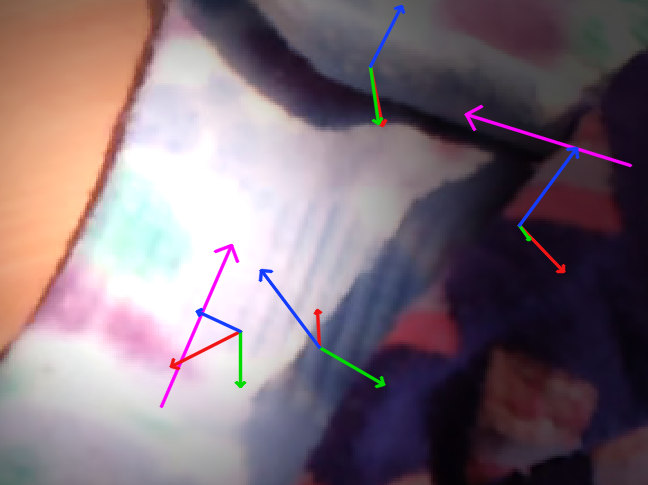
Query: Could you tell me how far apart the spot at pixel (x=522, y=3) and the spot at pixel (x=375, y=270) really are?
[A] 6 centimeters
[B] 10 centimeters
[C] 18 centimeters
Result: [A]
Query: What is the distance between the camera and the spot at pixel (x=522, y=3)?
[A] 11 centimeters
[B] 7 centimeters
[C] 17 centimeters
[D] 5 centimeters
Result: [C]
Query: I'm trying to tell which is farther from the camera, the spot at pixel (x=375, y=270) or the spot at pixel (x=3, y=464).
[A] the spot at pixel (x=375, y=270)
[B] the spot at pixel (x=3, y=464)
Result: [A]
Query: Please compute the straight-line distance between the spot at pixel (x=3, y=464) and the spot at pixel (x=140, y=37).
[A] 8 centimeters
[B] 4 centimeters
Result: [A]
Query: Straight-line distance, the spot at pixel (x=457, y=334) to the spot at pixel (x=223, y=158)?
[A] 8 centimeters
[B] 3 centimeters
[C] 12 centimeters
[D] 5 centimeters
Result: [D]
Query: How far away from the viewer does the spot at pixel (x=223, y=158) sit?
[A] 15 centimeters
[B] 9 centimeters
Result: [A]
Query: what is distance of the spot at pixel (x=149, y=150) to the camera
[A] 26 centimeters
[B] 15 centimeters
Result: [B]
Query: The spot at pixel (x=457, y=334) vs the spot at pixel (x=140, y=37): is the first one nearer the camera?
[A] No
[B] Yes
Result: [B]
